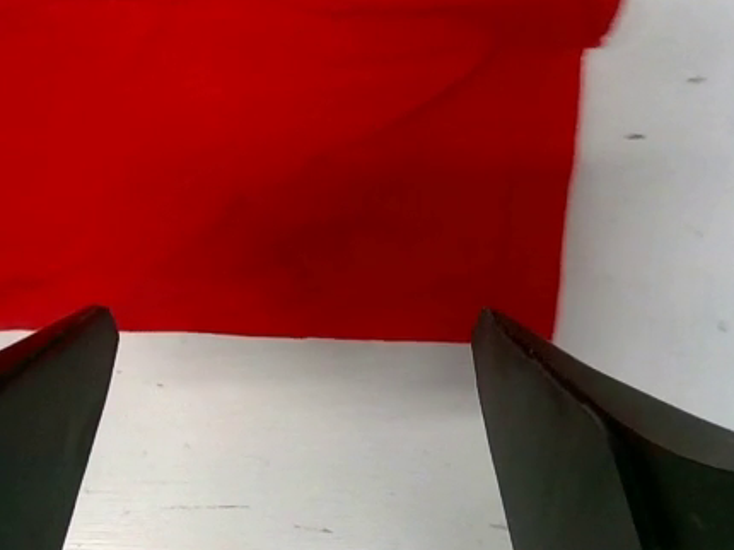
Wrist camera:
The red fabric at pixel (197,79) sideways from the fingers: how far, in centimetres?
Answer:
3.3 cm to the left.
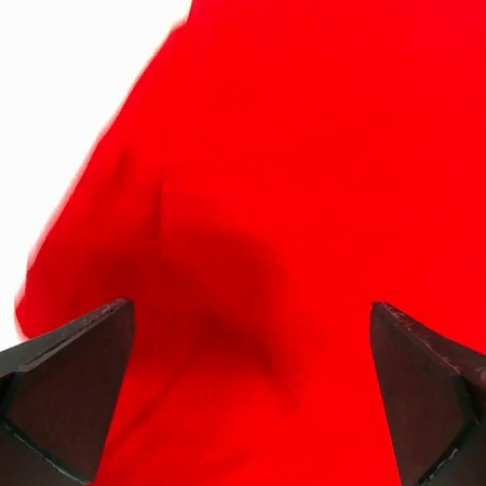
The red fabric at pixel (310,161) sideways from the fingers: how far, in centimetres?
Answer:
3.0 cm to the right.
